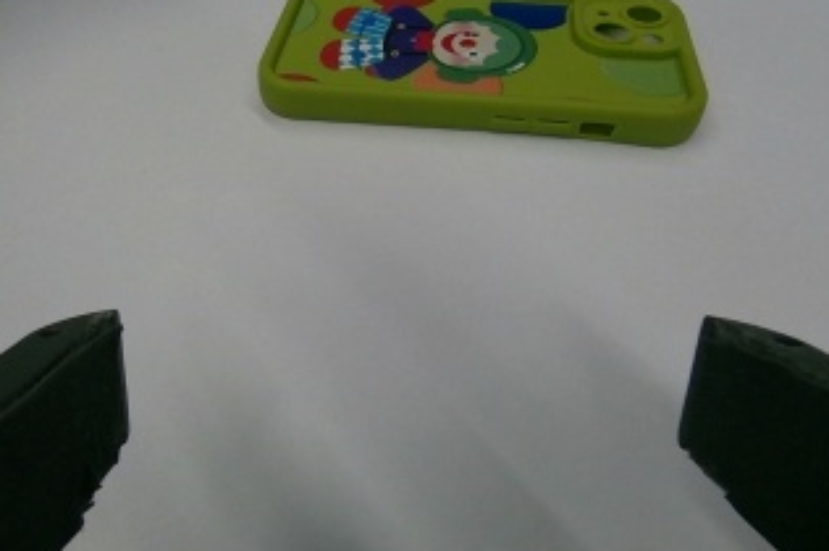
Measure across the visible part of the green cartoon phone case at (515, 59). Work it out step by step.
Physical span ≈ 14.9 cm
Opposite edges: (270, 40), (699, 74)
Span in the image = √((699 − 270)² + (74 − 40)²) = 430 px
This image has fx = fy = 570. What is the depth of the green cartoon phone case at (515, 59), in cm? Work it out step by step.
Depth = focal length × physical span / span in the image = 570 × 14.9 / 430 = 19.8 cm
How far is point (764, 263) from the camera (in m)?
0.157
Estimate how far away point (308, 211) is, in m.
0.179
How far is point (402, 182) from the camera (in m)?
0.184
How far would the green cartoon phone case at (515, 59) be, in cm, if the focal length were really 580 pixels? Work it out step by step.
Depth = focal length × physical span / span in the image = 580 × 14.9 / 430 = 20.1 cm
